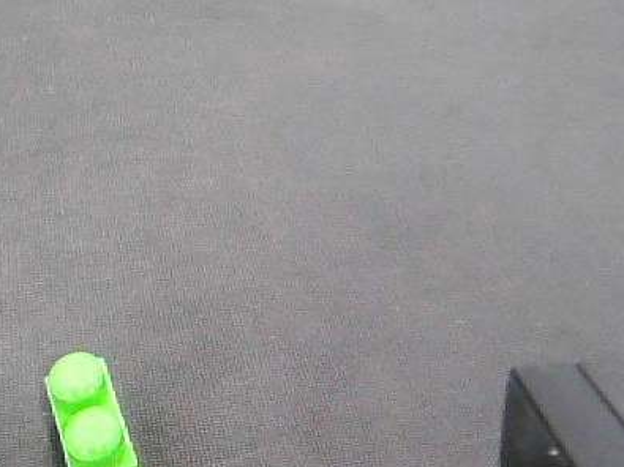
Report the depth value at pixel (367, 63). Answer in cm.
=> About 63.4 cm.
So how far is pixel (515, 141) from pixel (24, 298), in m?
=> About 0.360 m.
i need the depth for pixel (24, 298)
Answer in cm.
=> About 46.4 cm.
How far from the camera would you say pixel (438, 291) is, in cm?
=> About 49.4 cm.
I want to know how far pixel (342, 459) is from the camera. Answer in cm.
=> About 42.0 cm.
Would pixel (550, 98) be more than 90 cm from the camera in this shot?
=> No.
